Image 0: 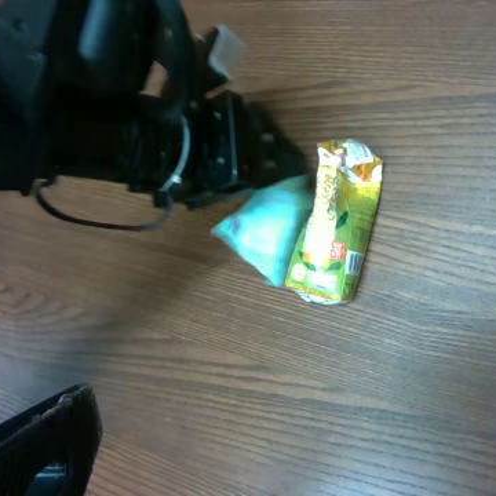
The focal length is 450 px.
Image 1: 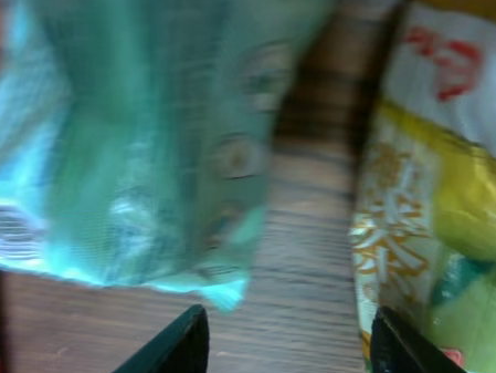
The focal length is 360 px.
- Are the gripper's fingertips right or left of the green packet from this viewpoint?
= right
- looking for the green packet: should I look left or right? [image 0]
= right
